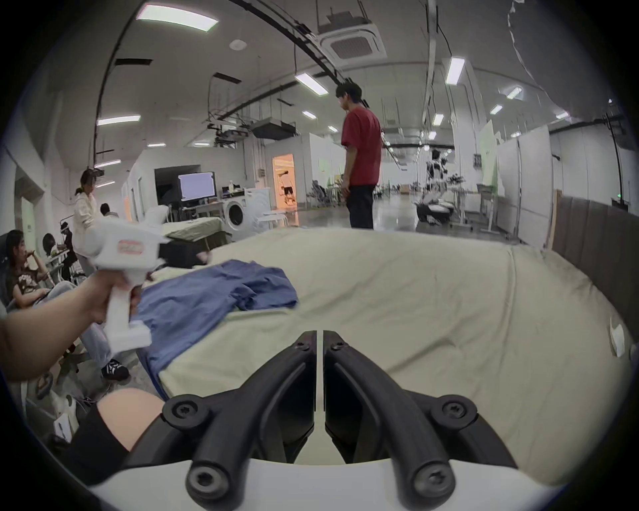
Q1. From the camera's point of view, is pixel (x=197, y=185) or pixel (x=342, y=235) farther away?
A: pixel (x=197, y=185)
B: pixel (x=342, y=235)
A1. A

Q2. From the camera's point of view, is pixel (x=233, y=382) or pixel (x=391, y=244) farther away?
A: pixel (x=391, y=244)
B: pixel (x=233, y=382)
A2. A

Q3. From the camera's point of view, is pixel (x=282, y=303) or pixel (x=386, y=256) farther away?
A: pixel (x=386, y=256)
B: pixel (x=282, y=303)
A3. A

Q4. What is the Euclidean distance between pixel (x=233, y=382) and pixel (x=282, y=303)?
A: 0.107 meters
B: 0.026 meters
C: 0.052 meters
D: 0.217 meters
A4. D

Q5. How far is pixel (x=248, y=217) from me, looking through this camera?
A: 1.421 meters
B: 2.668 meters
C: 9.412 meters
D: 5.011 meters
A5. B

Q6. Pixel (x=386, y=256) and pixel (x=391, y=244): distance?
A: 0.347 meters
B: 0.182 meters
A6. B

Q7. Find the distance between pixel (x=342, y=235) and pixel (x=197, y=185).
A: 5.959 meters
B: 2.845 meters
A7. A

